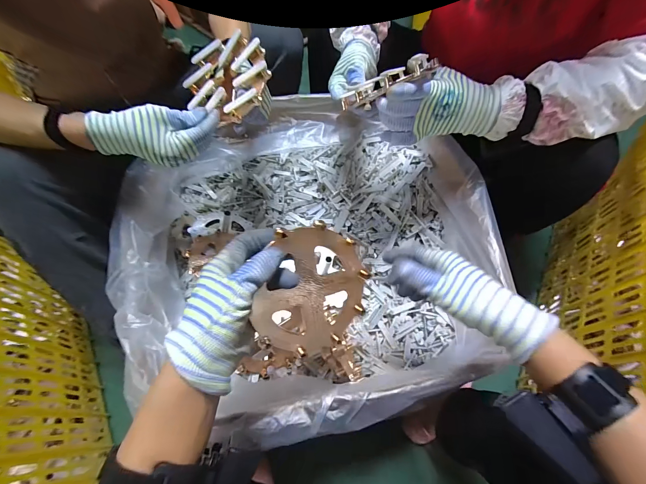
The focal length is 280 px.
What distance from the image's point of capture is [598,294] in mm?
529

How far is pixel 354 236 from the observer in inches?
23.54

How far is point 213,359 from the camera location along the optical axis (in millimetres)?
206

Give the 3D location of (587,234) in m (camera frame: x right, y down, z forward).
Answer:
(0.597, -0.016, 0.644)

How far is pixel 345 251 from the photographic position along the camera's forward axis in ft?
0.990

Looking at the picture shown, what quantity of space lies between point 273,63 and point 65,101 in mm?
517

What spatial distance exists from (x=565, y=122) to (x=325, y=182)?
16.20 inches

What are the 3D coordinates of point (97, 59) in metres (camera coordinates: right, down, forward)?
(-0.439, -0.355, 0.554)

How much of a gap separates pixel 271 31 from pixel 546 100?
20.09 inches

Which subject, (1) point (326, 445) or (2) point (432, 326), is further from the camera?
(1) point (326, 445)

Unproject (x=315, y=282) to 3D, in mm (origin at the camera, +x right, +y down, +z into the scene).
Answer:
(-7, 41, 291)

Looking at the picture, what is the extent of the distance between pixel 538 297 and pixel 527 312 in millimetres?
627

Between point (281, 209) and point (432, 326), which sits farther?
point (281, 209)

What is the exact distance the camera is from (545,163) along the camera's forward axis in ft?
1.670

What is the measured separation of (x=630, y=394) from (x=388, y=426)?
520mm

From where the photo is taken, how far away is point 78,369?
0.667 meters

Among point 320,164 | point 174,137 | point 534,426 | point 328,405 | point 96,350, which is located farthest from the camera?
point 96,350

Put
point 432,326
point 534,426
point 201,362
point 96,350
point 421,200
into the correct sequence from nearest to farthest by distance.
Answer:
point 201,362, point 534,426, point 432,326, point 421,200, point 96,350

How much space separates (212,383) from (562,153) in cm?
59.7

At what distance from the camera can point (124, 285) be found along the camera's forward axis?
16.60 inches

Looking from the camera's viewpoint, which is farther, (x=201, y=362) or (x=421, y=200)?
(x=421, y=200)

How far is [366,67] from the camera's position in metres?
0.465

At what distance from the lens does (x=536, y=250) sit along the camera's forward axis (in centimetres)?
85.6
